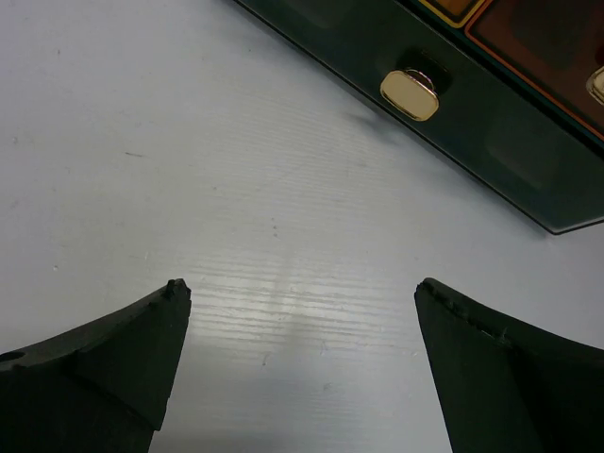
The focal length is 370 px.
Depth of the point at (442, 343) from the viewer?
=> Around 12.0 centimeters.
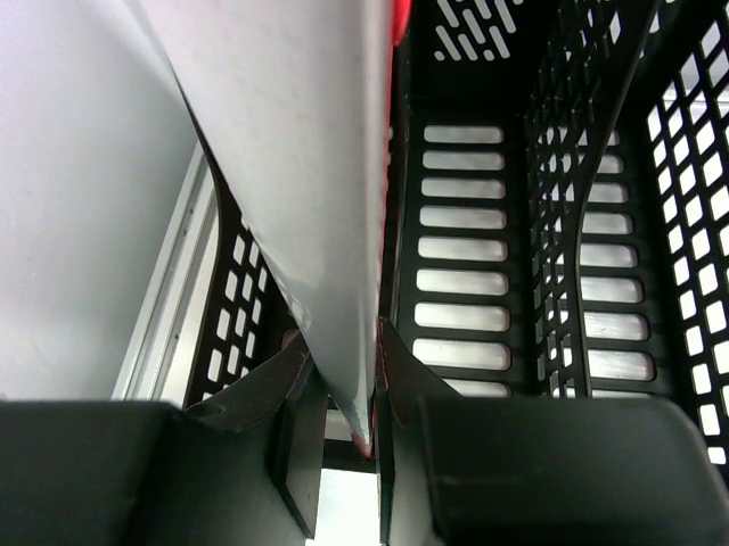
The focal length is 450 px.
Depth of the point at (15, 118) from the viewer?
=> Around 27.8 centimeters.
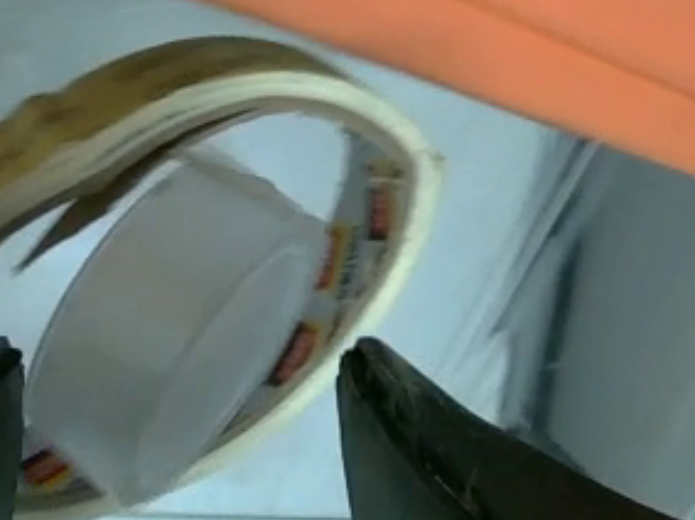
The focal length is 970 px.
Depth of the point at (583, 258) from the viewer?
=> Around 41.6 centimeters.
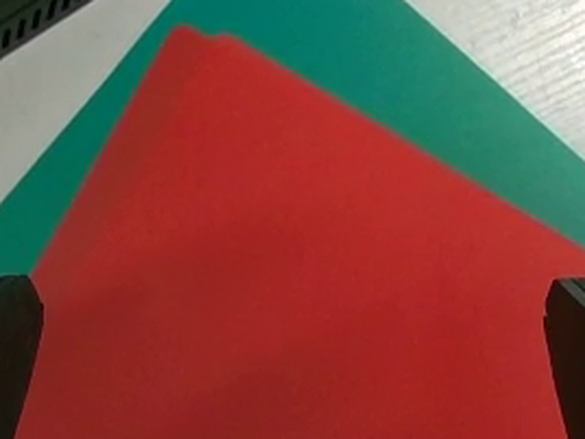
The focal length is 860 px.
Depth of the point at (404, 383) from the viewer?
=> Around 27.8 centimeters.
